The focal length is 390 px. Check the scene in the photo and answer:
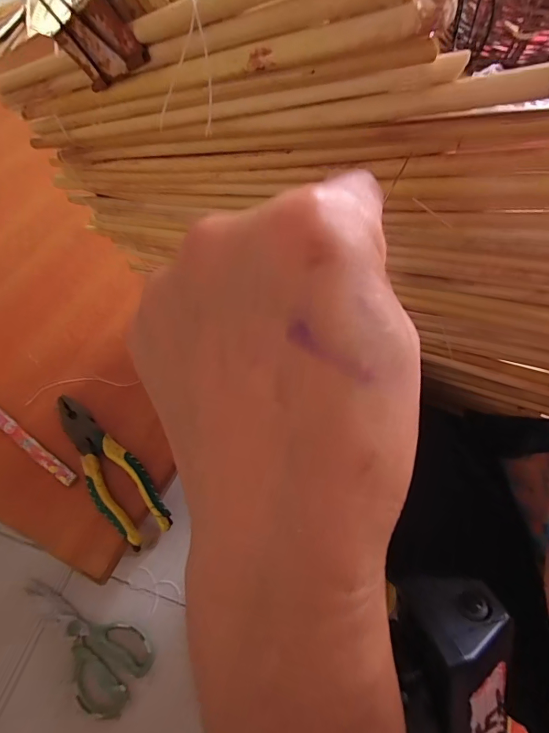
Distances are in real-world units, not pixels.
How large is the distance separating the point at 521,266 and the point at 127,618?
2.170 feet

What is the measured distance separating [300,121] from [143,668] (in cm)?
68.1

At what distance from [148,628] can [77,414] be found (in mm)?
355

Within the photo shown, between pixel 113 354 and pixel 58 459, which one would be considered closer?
pixel 58 459

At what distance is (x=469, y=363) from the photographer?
284 mm

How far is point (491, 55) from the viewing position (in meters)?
1.11

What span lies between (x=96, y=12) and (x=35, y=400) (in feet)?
1.30

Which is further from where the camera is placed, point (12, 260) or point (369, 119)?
point (12, 260)

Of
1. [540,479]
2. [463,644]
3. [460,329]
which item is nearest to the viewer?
[463,644]

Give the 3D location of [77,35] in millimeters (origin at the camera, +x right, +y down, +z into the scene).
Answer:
(-90, -151, 177)

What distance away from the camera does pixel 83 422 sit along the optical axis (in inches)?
17.15

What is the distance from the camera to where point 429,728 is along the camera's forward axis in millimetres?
113

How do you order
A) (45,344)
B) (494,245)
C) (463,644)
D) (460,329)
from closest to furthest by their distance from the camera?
(463,644) → (494,245) → (460,329) → (45,344)

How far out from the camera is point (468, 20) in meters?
1.06

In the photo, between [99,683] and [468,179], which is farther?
[99,683]

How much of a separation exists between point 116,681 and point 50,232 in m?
0.64

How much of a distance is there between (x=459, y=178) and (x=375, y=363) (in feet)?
0.39

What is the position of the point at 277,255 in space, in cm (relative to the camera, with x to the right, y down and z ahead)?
(0.1, -2.4, 8.2)

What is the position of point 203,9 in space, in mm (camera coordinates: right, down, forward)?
(-26, -131, 143)

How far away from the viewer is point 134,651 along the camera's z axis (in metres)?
0.55

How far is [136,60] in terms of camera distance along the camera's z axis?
0.567 feet

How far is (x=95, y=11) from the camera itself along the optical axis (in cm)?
16.2

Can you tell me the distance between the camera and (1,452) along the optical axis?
0.42 meters
